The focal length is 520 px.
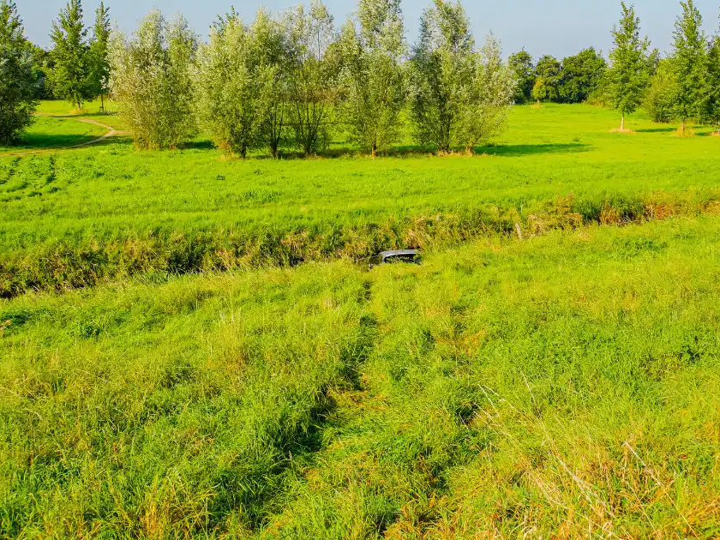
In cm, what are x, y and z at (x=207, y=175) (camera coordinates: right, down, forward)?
(-790, -492, 2754)

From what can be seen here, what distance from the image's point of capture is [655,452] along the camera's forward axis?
4.94 meters

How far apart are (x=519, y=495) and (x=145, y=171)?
28.3 meters

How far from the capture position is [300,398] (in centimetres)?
716

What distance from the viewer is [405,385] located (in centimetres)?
764

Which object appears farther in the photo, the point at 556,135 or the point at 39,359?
the point at 556,135

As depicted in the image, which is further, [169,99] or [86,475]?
[169,99]

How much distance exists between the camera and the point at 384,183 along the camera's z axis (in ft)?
81.7

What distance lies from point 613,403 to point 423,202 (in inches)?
563

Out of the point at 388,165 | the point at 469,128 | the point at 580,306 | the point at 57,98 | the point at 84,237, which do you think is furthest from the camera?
the point at 57,98

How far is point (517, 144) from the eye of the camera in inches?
1852

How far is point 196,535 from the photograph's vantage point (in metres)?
4.93

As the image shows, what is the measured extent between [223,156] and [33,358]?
99.7ft

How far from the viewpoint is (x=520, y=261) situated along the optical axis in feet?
45.1

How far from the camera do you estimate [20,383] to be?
736 cm

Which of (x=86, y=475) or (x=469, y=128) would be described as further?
(x=469, y=128)

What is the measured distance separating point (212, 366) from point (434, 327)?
3851 millimetres

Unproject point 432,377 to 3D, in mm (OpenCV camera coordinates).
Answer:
(1082, 1593, 7704)

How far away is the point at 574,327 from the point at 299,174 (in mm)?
21048

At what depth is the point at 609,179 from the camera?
83.8 ft

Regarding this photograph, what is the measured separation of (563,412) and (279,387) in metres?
3.75

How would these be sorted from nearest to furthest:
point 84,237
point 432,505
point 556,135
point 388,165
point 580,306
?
point 432,505 → point 580,306 → point 84,237 → point 388,165 → point 556,135

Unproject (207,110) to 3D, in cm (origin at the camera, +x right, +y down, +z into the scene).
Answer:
(-1011, -1069, 3545)
